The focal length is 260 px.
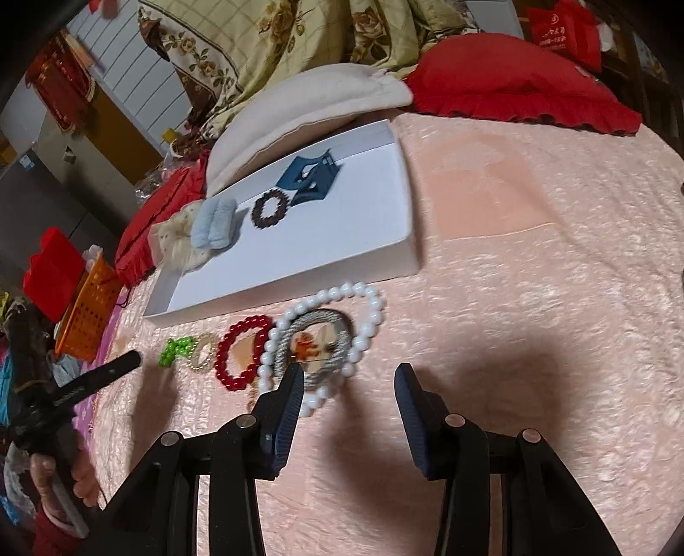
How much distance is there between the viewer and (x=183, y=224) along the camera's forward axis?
323 millimetres

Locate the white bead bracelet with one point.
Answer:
(364, 319)

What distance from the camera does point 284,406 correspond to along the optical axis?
0.088 m

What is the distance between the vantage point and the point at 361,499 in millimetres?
112

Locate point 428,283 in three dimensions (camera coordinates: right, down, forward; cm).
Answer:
(5.3, -1.3, 16.2)

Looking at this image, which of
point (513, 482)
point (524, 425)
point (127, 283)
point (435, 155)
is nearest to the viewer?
point (513, 482)

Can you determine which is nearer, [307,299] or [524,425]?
[524,425]

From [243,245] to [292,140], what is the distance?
0.187 metres

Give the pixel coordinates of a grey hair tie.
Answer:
(316, 342)

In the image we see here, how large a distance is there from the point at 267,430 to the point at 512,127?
1.149 feet

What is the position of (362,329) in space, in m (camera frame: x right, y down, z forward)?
(0.011, 0.016, 0.163)

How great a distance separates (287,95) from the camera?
31.0 centimetres

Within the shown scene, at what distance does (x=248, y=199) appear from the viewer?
1.159ft

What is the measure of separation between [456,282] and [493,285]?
0.024 meters

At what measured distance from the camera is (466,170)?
0.193 m

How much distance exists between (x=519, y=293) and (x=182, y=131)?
1.412 meters

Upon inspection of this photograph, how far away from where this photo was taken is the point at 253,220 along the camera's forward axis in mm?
297

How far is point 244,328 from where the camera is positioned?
212 millimetres

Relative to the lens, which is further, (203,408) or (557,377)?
(203,408)
